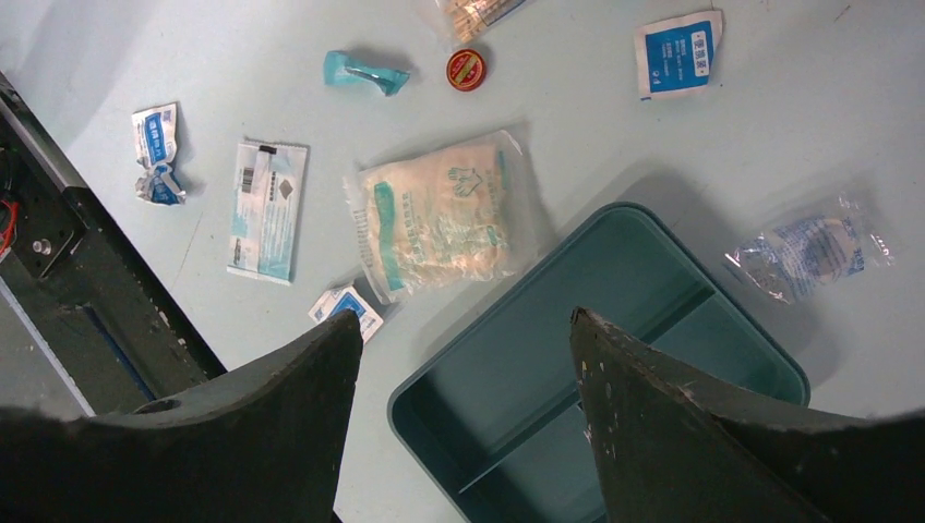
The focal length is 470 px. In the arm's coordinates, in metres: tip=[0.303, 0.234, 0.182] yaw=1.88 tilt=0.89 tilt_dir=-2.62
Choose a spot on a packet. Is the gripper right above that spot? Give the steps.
Packet: at (679, 40)
Spot straight below the gripper: (525, 286)
Error right in the image ~ 0.089 m
Error up in the image ~ 0.147 m
Image right, in the arm's axes = (cos(yaw), sin(yaw)) = (cos(1.88), sin(1.88)) = (-0.304, 0.953)
Image up, in the arm's axes = (-sin(yaw), cos(yaw)) = (-0.953, -0.304)
Move = error right * image right + error up * image up = 0.089 * (-0.304, 0.953) + 0.147 * (-0.953, -0.304) = (-0.167, 0.040) m
Goal = tip + move = (0.303, 0.234) + (-0.167, 0.040) = (0.136, 0.274) m
Distance to move = sqrt((-0.167)**2 + 0.040**2) = 0.172 m
Lined up (within 0.02 m)? 0.172 >= 0.02, so no
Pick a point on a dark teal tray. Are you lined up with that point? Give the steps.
Dark teal tray: at (487, 416)
Spot straight below the gripper: (525, 286)
Error right in the image ~ -0.030 m
Error up in the image ~ -0.091 m
Image right, in the arm's axes = (cos(yaw), sin(yaw)) = (cos(1.88), sin(1.88)) = (-0.304, 0.953)
Image up, in the arm's axes = (-sin(yaw), cos(yaw)) = (-0.953, -0.304)
Move = error right * image right + error up * image up = -0.030 * (-0.304, 0.953) + (-0.091) * (-0.953, -0.304) = (0.096, -0.001) m
Goal = tip + move = (0.303, 0.234) + (0.096, -0.001) = (0.399, 0.233) m
Distance to move = sqrt(0.096**2 + (-0.001)**2) = 0.096 m
Lined up (within 0.02 m)? 0.096 >= 0.02, so no
